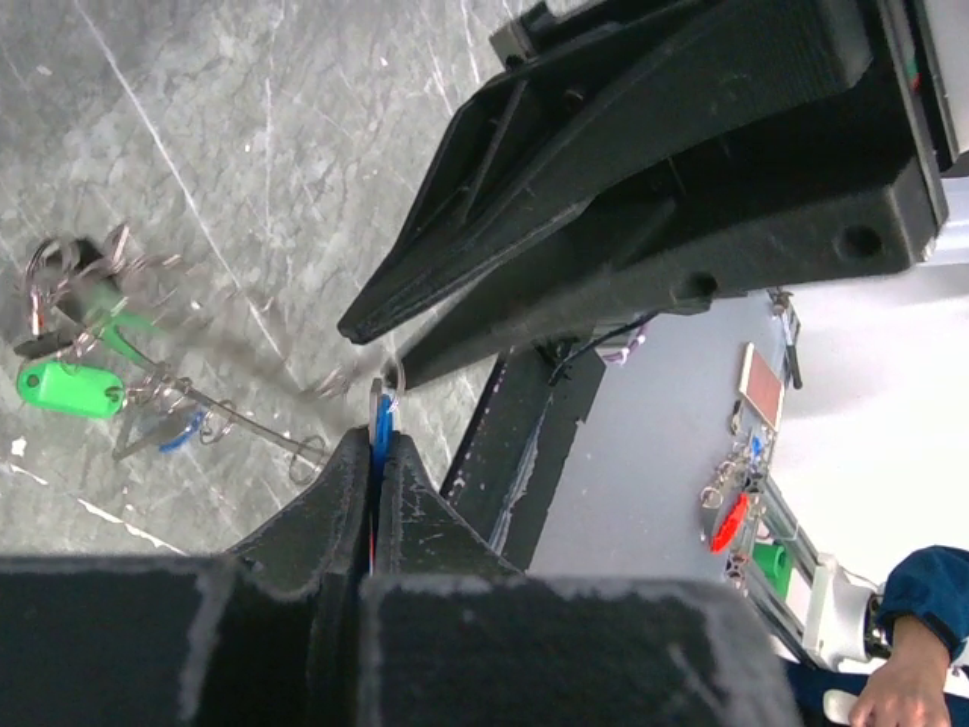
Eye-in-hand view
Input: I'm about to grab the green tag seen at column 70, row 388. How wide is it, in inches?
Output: It's about 1.0 in across.
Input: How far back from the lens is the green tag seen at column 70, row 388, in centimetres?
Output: That's 31.0 cm.
